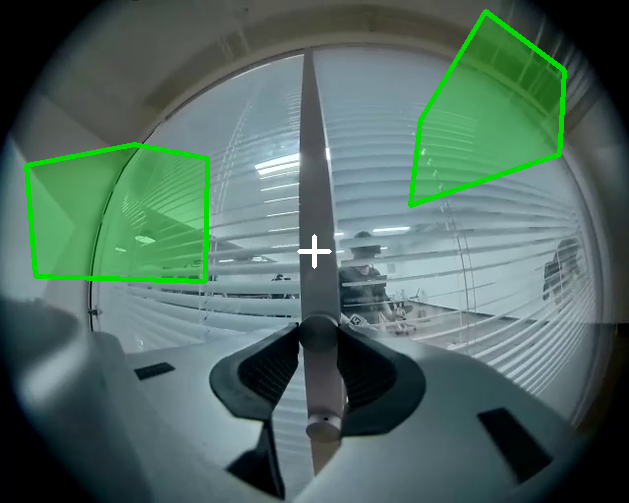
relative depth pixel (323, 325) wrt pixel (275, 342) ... 29 millimeters
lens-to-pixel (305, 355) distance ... 105 millimeters
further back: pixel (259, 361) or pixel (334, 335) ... Pixel (334, 335)
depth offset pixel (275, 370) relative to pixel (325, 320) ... -33 millimeters
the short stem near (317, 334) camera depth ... 106 millimeters
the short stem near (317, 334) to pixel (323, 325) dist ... 9 millimeters
